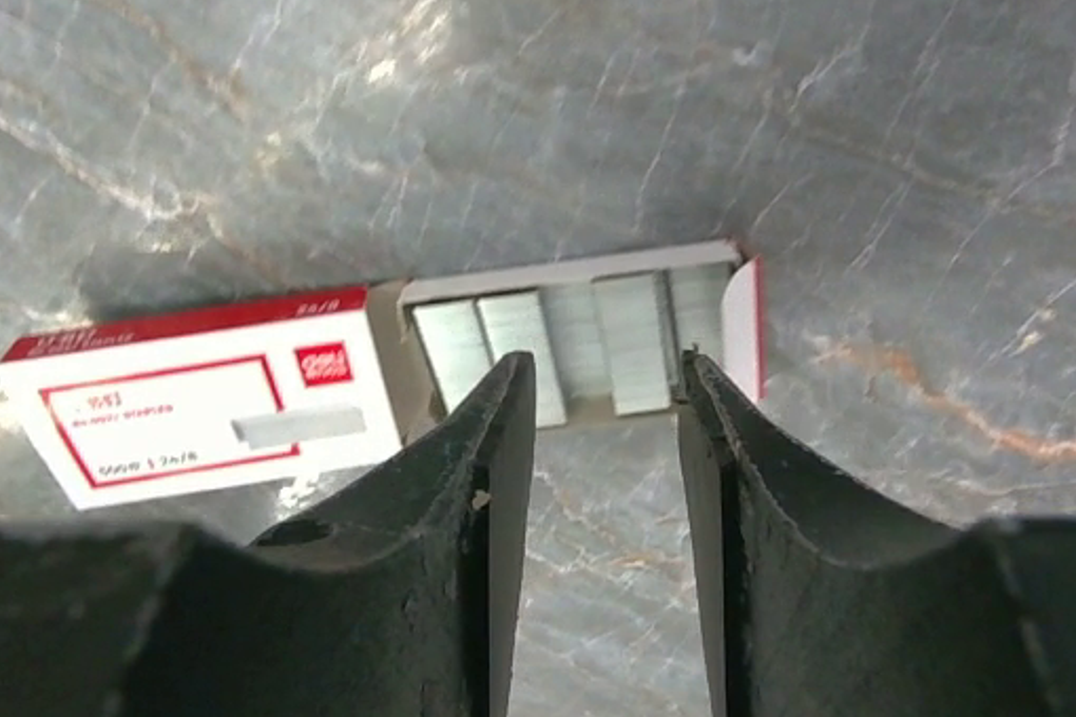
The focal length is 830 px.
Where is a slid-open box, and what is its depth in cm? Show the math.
Location: (298, 384)
Endpoints: (24, 428), (760, 312)
Span in the image = √((760 − 24)² + (428 − 312)²) = 745 px
Actual span ≈ 14.8 cm
Depth = focal length × actual span ÷ span in the image = 830 × 14.8 ÷ 745 = 16.5 cm
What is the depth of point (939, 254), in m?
0.173
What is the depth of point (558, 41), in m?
0.144
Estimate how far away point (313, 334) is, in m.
0.160
